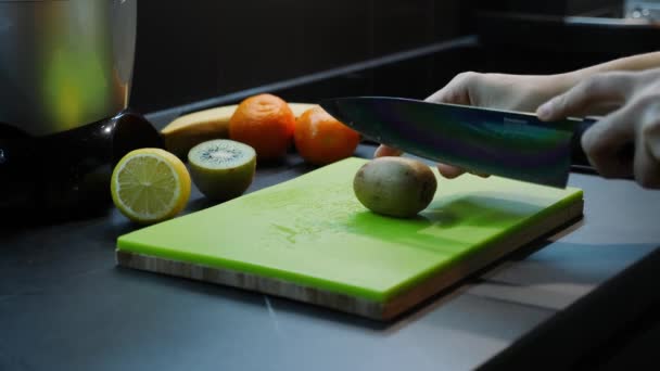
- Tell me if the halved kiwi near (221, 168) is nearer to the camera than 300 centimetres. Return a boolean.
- True
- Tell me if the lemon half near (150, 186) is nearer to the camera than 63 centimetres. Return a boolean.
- False
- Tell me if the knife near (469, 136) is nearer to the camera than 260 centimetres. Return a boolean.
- True
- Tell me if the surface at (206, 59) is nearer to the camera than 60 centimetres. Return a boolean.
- False
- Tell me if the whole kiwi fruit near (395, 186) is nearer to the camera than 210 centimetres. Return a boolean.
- True
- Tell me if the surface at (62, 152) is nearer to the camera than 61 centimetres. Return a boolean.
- False
